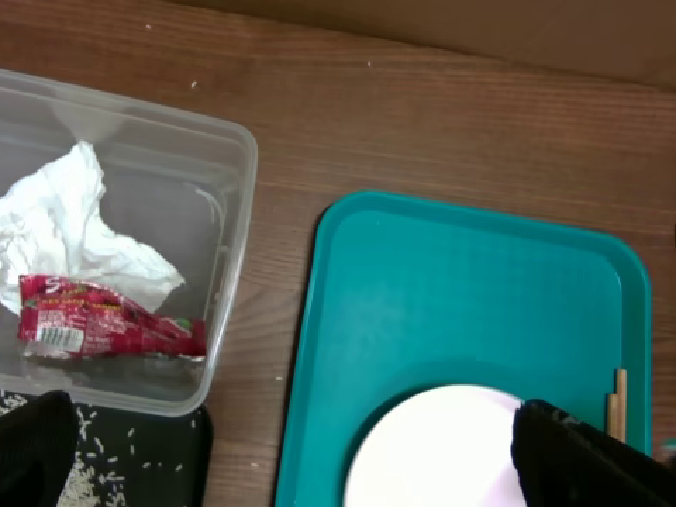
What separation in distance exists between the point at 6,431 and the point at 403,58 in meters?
0.447

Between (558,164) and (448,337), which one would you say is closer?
(448,337)

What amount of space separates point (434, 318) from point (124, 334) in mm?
249

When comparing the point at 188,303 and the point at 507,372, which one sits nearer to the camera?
the point at 188,303

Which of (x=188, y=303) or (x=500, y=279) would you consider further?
(x=500, y=279)

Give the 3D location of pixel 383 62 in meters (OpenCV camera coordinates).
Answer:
(0.042, -0.181, 0.438)

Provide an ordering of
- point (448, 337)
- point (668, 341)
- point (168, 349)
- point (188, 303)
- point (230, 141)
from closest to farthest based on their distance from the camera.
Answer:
point (230, 141), point (168, 349), point (188, 303), point (448, 337), point (668, 341)

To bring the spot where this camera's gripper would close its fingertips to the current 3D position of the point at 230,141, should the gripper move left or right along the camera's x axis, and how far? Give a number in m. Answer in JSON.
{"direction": "left", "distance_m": 0.062}

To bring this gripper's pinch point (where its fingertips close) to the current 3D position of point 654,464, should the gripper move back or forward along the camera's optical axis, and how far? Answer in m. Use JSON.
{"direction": "back", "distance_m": 0.025}

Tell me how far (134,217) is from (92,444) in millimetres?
177

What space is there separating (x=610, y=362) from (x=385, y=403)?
209mm

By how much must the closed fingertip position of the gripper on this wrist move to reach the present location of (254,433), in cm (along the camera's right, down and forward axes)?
(-5.6, 10.7, 25.8)

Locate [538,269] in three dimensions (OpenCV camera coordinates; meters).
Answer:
(0.179, 0.015, 0.426)

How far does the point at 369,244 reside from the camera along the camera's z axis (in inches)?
15.69

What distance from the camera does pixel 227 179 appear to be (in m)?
0.370

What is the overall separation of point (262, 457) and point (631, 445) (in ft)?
1.016

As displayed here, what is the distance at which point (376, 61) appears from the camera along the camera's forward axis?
1.434 ft

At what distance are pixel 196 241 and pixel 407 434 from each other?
9.11 inches

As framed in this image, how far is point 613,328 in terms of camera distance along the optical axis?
43.0 cm

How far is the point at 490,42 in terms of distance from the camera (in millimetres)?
442

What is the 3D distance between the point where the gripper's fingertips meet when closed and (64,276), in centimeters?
27.9

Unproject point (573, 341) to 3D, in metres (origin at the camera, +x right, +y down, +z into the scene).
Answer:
(0.206, 0.078, 0.420)

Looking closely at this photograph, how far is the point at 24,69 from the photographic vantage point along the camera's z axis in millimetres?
370

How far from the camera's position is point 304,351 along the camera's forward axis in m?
0.363

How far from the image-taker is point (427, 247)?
0.408 m

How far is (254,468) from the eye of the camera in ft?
1.142

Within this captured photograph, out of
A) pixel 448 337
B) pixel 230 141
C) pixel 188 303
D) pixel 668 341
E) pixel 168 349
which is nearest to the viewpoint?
pixel 230 141
